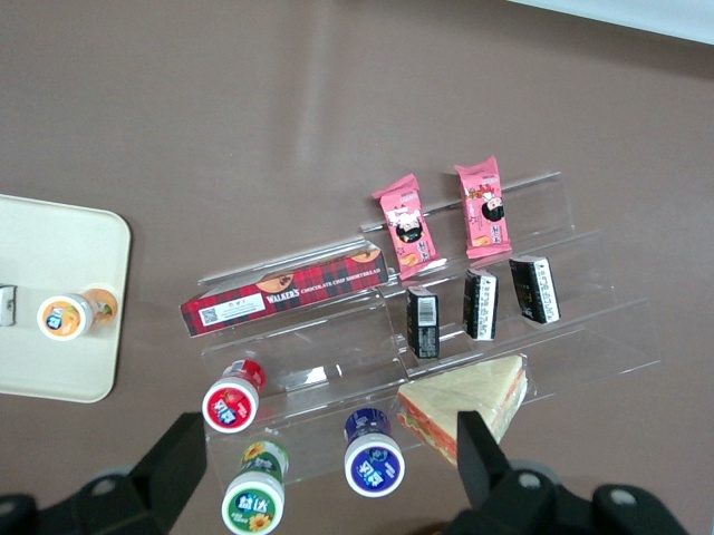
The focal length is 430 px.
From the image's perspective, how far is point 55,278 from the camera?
1.903 ft

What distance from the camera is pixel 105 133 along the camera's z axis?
1.875 ft

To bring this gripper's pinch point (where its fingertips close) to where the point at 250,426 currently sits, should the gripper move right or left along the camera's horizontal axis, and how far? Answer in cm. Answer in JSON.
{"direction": "left", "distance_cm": 11.1}

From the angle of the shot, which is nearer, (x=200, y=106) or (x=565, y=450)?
(x=200, y=106)

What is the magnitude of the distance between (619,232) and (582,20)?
1.012 feet

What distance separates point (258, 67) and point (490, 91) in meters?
0.324

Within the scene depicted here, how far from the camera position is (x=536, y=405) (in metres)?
0.648

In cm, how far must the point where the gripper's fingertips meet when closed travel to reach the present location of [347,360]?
46.2

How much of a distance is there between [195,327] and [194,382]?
15.8cm

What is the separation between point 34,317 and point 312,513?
0.484 meters

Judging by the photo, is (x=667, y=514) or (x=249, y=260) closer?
(x=667, y=514)

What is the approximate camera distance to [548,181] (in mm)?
619

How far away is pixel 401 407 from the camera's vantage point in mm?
462

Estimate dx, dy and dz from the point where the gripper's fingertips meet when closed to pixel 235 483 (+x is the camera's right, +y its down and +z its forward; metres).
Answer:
(-0.105, 0.144, 0.235)

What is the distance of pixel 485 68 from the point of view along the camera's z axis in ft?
1.971

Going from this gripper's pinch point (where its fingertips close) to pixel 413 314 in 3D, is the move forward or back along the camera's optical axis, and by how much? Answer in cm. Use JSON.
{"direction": "forward", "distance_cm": 32.7}

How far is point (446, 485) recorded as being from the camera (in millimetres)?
649

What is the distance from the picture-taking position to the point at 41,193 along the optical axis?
0.572m

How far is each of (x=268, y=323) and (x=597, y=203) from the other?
1.658 ft

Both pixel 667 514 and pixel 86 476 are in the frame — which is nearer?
pixel 667 514

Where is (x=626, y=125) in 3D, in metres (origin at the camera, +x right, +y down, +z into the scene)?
(0.386, -0.209, 0.621)

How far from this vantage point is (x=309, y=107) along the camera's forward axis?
589 mm

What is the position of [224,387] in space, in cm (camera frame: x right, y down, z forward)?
(-14.0, 12.2, 43.8)

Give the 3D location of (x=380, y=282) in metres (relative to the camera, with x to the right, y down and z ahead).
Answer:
(0.022, 0.017, 0.503)

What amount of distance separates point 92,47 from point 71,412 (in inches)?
19.70

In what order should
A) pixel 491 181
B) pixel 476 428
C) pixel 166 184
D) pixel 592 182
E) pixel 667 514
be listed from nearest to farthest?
1. pixel 667 514
2. pixel 476 428
3. pixel 491 181
4. pixel 166 184
5. pixel 592 182

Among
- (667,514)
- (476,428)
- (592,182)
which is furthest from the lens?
(592,182)
